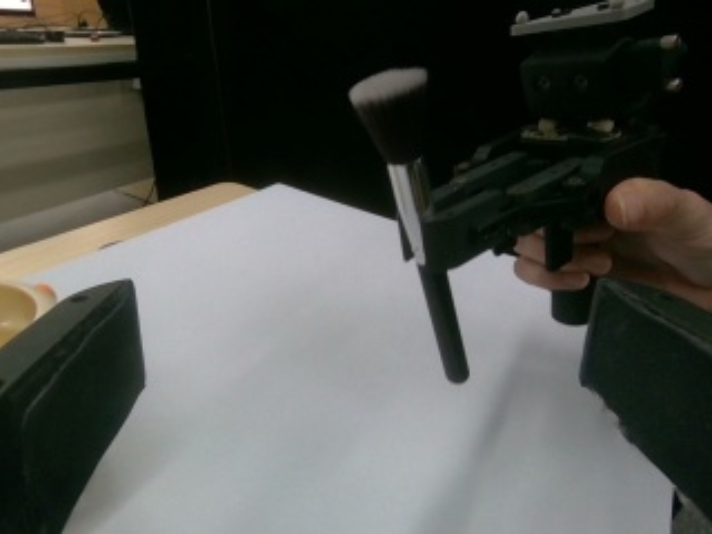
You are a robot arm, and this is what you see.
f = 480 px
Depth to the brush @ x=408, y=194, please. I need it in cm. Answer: 18.9
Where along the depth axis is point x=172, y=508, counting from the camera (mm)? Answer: 241
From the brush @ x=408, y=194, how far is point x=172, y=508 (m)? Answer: 0.198
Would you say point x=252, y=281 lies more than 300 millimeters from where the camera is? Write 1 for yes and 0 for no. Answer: 1
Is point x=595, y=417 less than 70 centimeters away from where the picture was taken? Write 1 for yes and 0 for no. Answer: 1
